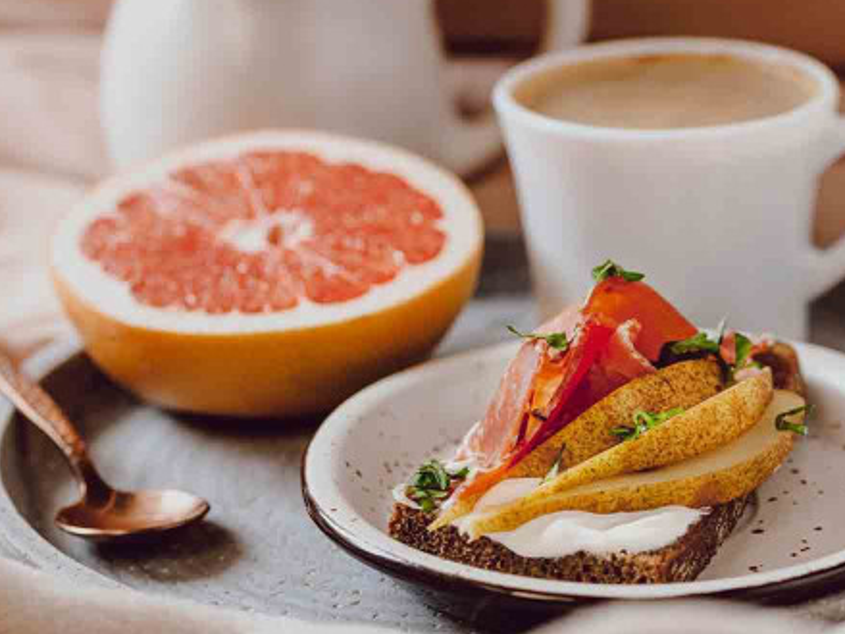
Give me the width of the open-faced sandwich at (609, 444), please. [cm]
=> Roughly 6.8 centimeters.
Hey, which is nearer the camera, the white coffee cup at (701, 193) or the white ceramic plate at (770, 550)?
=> The white ceramic plate is nearer.
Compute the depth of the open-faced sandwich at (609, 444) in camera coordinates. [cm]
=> It's about 55.1 centimeters away.
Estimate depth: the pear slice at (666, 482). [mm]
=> It's 538 millimeters away.
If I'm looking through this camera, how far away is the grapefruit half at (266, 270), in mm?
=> Roughly 649 millimeters from the viewpoint.
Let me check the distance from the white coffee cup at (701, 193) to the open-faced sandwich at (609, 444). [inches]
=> About 4.6 inches apart.
